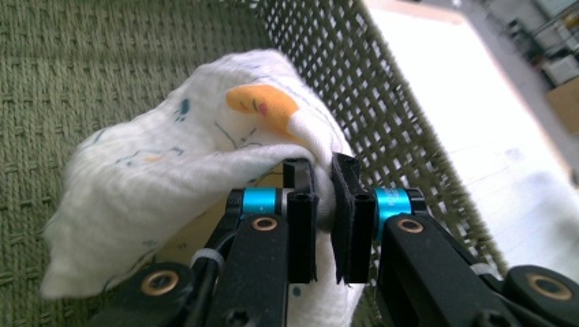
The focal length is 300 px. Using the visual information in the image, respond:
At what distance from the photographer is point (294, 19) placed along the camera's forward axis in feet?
0.938

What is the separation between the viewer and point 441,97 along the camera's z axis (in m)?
0.474

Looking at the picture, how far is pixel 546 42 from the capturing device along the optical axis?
3.110m

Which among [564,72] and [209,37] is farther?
[564,72]

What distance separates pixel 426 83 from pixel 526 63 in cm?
327.5

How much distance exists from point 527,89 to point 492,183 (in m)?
2.879

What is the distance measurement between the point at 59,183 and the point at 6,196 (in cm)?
2.6

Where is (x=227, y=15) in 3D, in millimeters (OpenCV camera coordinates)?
(-66, -158, 314)

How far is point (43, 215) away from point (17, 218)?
0.038 ft

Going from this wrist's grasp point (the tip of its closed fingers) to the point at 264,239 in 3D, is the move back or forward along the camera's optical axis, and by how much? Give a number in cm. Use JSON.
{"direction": "back", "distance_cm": 4.9}

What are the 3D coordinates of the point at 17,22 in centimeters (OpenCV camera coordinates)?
(-20.0, -10.4, 21.7)

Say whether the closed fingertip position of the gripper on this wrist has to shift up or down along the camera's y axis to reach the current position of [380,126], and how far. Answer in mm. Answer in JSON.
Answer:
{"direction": "up", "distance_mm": 36}

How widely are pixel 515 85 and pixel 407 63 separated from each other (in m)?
2.710

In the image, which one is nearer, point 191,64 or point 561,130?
point 191,64

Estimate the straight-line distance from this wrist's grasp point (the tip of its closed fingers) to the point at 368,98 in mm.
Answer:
140

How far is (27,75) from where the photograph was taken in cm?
20.6

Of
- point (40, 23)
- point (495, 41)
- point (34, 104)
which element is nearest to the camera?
point (34, 104)

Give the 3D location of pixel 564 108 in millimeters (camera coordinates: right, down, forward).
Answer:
(2393, -484, 2561)

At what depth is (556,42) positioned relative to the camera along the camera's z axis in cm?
304.1

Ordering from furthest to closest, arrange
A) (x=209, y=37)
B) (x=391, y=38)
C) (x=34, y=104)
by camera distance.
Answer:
(x=391, y=38)
(x=209, y=37)
(x=34, y=104)

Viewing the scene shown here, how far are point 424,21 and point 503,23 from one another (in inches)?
133.79

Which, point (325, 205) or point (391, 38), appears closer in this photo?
point (325, 205)

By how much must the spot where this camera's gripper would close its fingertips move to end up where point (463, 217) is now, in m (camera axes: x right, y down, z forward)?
(0.097, 0.026, 0.067)

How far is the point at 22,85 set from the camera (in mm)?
202

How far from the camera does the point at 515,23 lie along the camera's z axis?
3.111 metres

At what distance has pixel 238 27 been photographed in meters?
0.315

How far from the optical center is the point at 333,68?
254 millimetres
